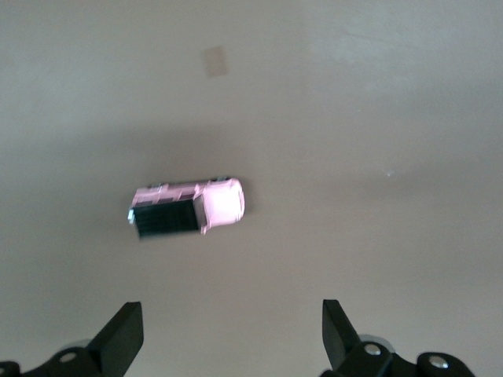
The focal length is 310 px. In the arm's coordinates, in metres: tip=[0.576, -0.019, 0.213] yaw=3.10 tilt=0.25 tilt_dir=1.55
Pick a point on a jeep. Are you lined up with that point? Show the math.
Jeep: pixel (187, 208)
Where the gripper would land: (243, 182)
Offset right in the image: about -0.061 m
Offset up in the image: about -0.015 m
Image right, in the arm's axes = (cos(yaw), sin(yaw)) = (cos(3.10), sin(3.10)) = (-0.999, 0.042)
Image up, in the arm's axes = (-sin(yaw), cos(yaw)) = (-0.042, -0.999)
Move = offset right * image right + offset up * image up = -0.061 * (-0.999, 0.042) + (-0.015) * (-0.042, -0.999) = (0.062, 0.012) m
New position = tip + move = (0.576, -0.019) + (0.062, 0.012) = (0.638, -0.007) m
Length of the move = sqrt(0.062^2 + 0.012^2) = 0.063 m
Lined up (within 0.02 m)? 0.063 >= 0.02, so no
